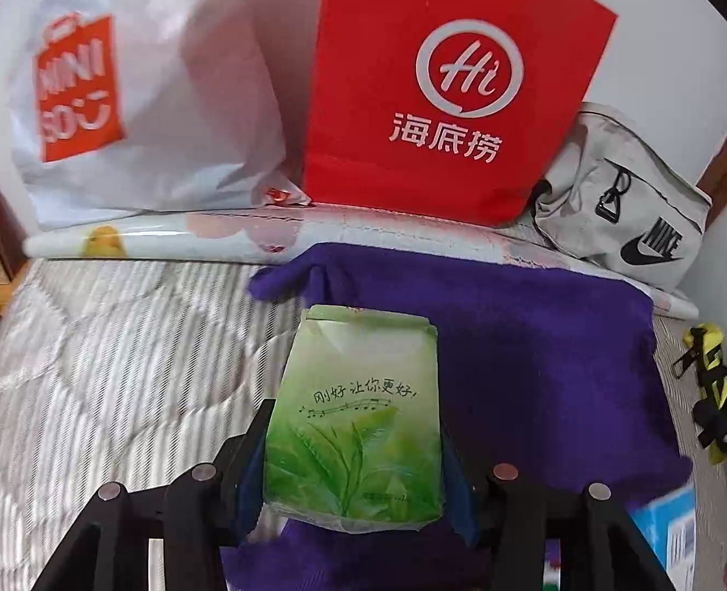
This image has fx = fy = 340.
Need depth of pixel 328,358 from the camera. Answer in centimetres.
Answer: Maybe 11.0cm.
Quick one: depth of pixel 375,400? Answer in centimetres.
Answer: The camera is 10.0cm from pixel 375,400.
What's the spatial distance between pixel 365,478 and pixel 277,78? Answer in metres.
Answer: They're about 0.286m apart.
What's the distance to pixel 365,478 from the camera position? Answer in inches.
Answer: It's roughly 3.3in from the lens.
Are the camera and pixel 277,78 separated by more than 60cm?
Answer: no
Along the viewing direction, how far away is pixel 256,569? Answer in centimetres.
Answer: Estimated at 10.9cm.
